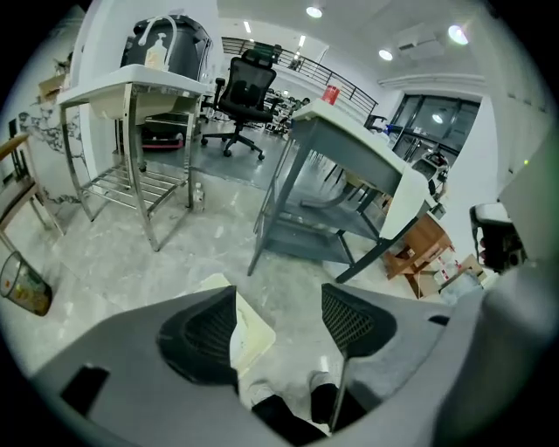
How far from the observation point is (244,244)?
0.84 metres

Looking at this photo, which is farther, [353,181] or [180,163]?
[180,163]

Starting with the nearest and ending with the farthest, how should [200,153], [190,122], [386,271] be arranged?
[190,122] < [200,153] < [386,271]

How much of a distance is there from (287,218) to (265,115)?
0.95 m

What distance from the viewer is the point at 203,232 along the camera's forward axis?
782 mm

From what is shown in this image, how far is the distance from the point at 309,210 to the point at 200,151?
1080mm

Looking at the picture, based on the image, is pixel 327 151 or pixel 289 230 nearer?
pixel 327 151

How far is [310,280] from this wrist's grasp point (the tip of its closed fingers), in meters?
0.82

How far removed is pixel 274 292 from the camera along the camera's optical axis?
68.7 centimetres

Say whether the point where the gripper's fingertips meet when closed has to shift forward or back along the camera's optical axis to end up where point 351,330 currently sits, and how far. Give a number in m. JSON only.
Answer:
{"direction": "back", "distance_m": 0.055}

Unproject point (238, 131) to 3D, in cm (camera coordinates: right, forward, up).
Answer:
(-44.1, 115.8, 91.8)

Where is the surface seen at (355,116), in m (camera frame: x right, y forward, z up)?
(3.408, 4.591, 4.790)

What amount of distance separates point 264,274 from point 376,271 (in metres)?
1.19

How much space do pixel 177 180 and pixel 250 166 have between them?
57.5 cm

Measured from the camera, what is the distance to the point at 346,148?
0.975ft

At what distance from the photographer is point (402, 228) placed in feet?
1.29

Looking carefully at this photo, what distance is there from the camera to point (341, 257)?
84.2 centimetres

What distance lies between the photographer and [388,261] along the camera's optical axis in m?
1.21

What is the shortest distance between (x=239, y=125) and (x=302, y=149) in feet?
3.96

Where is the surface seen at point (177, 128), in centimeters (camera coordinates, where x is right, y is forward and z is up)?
(-84.0, 77.2, 75.3)

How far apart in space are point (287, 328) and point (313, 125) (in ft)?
2.74

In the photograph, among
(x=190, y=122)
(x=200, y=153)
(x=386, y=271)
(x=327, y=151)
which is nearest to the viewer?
(x=327, y=151)

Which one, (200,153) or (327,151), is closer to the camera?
(327,151)

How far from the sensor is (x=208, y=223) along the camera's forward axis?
848mm

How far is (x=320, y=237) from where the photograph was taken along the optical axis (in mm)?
920

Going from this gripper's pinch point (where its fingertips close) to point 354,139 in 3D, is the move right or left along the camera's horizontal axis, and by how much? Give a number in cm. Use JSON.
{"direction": "right", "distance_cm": 17.7}

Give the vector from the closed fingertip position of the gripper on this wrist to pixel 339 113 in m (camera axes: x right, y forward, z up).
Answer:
(0.123, 0.125, 0.297)
